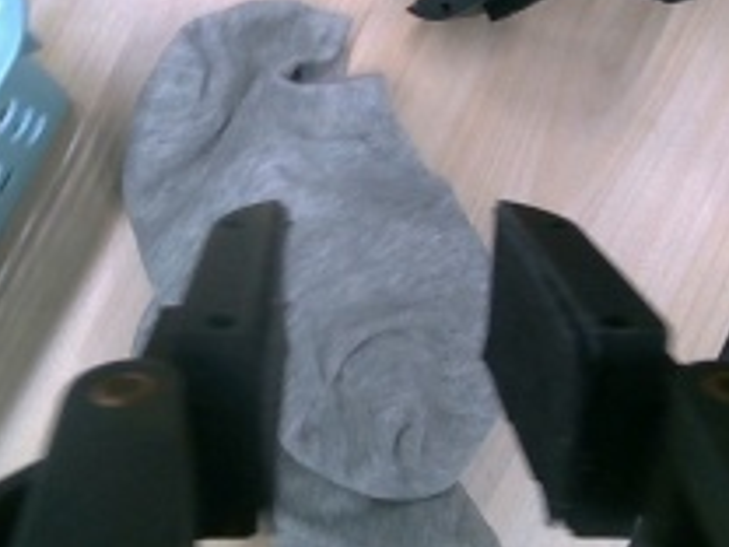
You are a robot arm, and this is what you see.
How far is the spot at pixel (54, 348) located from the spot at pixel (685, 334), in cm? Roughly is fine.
19 centimetres.
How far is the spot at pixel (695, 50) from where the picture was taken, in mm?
239 millimetres.
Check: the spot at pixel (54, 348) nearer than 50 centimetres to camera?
Yes.
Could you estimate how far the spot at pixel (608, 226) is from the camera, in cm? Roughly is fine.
24 centimetres.
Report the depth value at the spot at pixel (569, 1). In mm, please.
230 millimetres.
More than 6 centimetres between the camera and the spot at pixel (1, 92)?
Yes.
